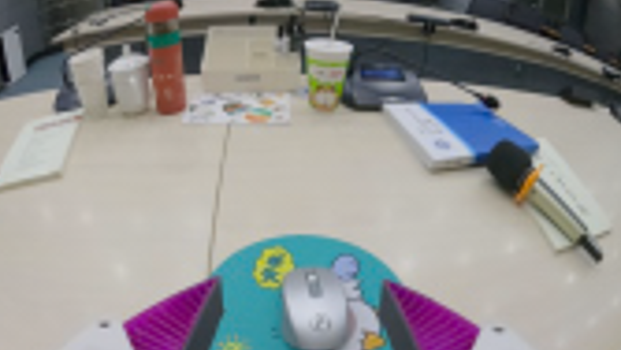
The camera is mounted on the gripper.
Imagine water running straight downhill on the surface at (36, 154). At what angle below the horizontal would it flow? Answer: 1 deg
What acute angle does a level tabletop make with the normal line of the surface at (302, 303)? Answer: 83 deg
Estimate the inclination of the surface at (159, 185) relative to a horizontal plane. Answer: 0 deg
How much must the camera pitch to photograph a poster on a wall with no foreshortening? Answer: 38 deg
